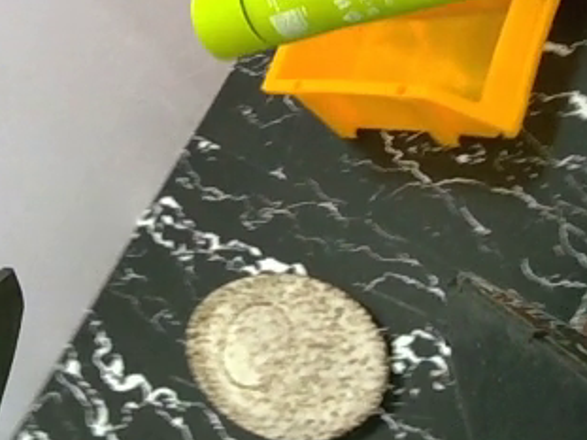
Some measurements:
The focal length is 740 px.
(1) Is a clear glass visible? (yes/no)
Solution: no
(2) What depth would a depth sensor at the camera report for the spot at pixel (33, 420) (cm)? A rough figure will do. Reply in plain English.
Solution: Seen from the camera, the spot at pixel (33, 420) lies at a depth of 68 cm.
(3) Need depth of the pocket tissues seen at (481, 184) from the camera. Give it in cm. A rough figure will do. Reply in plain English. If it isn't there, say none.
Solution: none
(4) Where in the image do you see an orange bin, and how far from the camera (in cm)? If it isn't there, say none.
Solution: (427, 68), 56 cm
